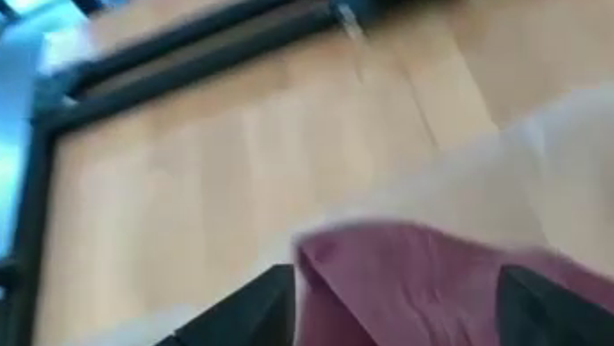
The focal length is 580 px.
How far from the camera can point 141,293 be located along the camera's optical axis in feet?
1.461

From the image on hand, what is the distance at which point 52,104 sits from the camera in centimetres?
57.4

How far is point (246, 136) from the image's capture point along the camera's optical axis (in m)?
0.490

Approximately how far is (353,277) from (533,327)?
119 millimetres

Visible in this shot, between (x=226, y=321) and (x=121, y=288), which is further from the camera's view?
(x=121, y=288)

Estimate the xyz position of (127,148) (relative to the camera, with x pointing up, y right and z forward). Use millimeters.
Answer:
(21, -161, 534)

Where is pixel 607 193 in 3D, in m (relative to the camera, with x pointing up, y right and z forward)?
(-0.009, 0.139, 0.256)

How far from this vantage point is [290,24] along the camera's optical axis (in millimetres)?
526

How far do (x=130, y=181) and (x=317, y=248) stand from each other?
0.334 metres

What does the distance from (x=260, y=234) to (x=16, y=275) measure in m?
0.202

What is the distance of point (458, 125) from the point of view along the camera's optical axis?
0.419m

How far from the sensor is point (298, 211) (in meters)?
0.431

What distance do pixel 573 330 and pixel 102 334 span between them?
0.423m

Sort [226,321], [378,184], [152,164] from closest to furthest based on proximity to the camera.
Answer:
[226,321] < [378,184] < [152,164]

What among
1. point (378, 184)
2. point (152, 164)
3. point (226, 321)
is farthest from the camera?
point (152, 164)

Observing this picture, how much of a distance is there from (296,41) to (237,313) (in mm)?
470

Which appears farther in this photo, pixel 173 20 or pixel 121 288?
pixel 173 20

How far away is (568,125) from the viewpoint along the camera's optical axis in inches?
9.00

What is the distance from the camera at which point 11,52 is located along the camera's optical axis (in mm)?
2419

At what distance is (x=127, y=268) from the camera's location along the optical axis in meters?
0.461

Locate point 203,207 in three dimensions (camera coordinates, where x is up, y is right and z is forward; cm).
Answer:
(-2.8, -8.1, 46.5)

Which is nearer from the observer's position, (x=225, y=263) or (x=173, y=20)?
(x=225, y=263)
